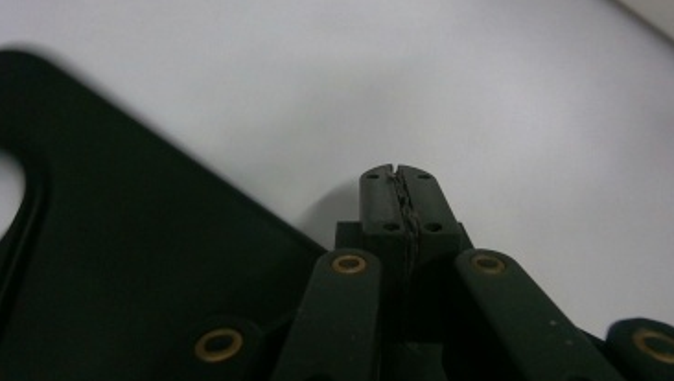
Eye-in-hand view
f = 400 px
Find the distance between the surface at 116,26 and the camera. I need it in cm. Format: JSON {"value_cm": 13.0}
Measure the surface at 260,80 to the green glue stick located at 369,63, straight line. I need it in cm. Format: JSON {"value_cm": null}
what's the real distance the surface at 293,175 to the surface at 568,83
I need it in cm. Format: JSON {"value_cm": 10.4}
